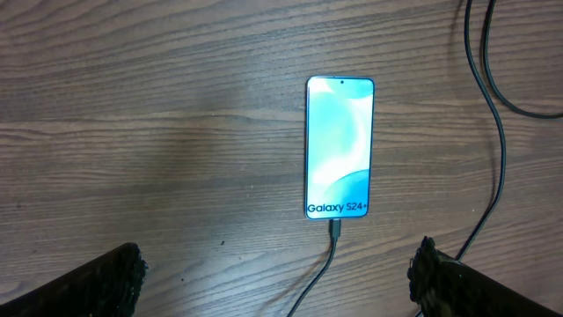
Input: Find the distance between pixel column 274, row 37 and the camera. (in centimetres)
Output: ~29.6 centimetres.
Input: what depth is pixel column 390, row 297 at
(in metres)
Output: ~0.371 metres.
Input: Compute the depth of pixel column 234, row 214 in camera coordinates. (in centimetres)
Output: ~32.0 centimetres.
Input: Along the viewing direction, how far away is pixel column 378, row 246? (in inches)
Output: ~14.0 inches.
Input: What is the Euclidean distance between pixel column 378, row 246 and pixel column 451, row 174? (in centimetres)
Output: ~12.9 centimetres.
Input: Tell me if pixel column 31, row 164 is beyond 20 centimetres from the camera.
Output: Yes.
